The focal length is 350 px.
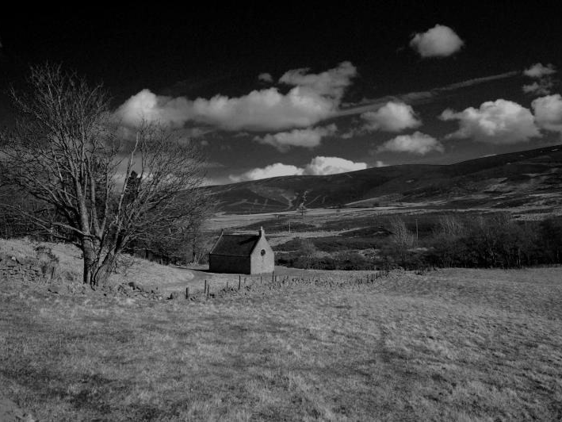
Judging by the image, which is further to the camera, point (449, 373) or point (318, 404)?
point (449, 373)

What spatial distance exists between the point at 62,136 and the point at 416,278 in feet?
151

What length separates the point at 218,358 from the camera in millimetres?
10508

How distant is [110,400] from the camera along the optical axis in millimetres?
7002

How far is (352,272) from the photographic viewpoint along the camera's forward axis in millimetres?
58012

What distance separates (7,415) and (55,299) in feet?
34.2

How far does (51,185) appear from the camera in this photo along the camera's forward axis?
15560 mm

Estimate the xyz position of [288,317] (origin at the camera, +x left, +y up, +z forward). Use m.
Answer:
(-0.38, -5.62, 18.59)

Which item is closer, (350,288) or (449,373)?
(449,373)

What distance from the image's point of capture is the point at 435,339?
1689 cm

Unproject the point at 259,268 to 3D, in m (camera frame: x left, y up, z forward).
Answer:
(3.54, -9.57, 58.59)

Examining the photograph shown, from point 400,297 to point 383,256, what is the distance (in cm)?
4146

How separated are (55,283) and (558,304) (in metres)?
37.4

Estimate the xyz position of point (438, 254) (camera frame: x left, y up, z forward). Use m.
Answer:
(-31.98, -8.79, 71.52)

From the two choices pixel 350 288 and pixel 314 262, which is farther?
pixel 314 262

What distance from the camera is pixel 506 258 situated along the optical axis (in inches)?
2559

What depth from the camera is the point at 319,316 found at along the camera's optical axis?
19.7m

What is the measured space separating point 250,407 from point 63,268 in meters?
31.0

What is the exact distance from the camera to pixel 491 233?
64137mm

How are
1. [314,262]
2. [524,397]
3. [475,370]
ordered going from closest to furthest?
[524,397]
[475,370]
[314,262]

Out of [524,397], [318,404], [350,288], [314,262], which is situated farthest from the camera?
[314,262]

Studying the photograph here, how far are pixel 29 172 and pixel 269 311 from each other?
44.0 feet

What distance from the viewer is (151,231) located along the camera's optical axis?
1826 cm
